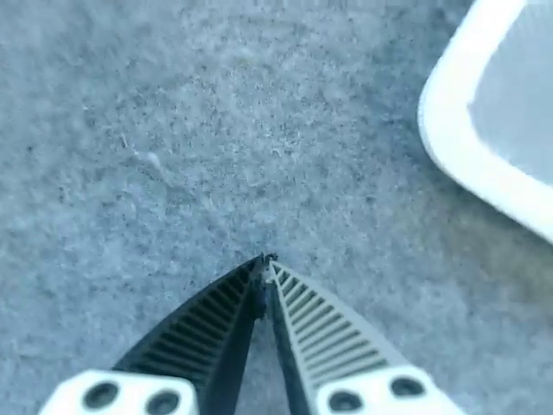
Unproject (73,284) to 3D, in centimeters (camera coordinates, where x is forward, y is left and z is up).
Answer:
(13.6, 7.0, -2.6)

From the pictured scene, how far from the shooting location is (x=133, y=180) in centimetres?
13.4

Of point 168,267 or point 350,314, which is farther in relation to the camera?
point 168,267

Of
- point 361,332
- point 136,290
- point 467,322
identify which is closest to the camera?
point 361,332

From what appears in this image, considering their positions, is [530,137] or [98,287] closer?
[530,137]

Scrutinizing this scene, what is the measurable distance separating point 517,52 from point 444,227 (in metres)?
0.054

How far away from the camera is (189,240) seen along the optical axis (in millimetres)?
129

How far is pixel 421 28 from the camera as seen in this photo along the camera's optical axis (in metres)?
0.118

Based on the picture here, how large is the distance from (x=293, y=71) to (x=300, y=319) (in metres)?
0.076

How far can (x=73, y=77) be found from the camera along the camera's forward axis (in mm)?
140

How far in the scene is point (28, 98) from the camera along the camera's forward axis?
0.144 meters

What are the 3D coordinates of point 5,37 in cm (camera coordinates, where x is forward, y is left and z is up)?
(14.7, 10.3, 6.4)

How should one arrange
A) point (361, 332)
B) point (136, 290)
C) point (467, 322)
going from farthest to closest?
point (136, 290) → point (467, 322) → point (361, 332)

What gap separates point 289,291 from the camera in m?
0.108

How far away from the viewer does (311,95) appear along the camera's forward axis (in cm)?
12.3

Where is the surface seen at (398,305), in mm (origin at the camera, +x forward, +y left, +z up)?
(115, -36, -29)

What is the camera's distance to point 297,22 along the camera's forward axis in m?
0.125

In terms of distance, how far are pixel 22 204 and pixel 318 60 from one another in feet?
0.380

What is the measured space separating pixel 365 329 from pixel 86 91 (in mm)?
122

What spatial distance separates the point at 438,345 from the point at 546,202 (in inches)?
1.90

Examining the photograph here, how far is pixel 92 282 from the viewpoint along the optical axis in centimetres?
13.5

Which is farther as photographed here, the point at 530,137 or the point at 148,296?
the point at 148,296

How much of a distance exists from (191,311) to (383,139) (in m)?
0.074
